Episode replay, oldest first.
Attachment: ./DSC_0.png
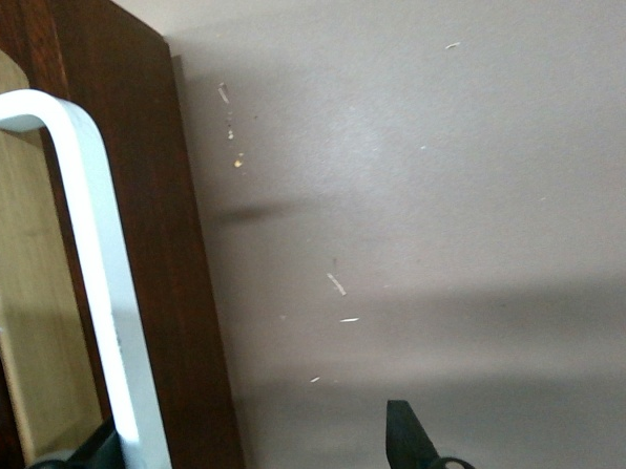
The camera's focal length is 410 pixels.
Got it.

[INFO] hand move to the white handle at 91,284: left: 5.2 cm, up: 5.7 cm, back: 3.4 cm
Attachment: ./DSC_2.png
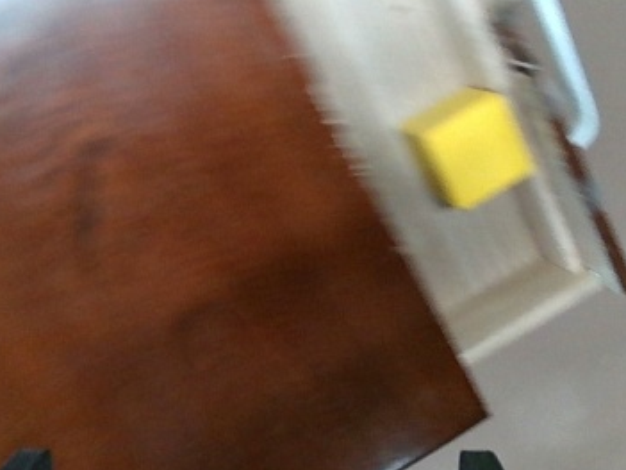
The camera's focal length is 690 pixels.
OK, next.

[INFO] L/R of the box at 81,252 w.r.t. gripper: left
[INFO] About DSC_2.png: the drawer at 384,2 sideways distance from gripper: right: 5.8 cm
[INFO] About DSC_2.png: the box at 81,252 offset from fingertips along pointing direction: 14.9 cm
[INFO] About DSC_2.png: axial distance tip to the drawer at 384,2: 24.0 cm
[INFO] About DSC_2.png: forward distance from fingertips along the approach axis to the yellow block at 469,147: 22.9 cm
